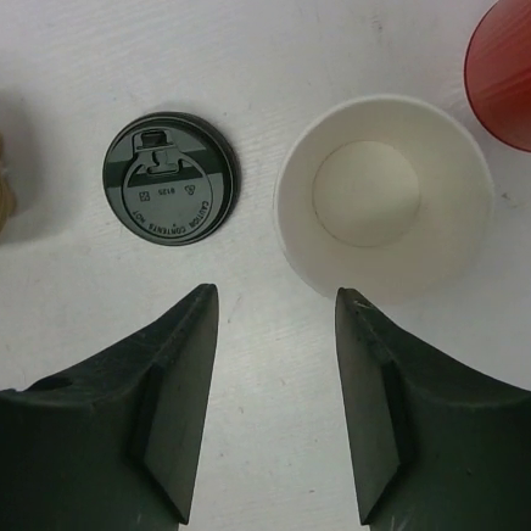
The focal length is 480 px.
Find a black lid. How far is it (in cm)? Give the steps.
Position in the image: (171, 174)
Edges: (123, 130), (219, 226)
Apparent size = √((219 − 123)² + (226 − 130)²) = 136 px
Real size ≈ 8.7 cm
Depth = focal length × real size ÷ apparent size = 480 × 8.7 ÷ 136 = 30.7 cm
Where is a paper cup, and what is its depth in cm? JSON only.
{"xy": [385, 184], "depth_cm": 28.2}
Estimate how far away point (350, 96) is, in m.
0.314
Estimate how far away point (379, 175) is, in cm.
28.1
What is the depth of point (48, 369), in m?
0.364
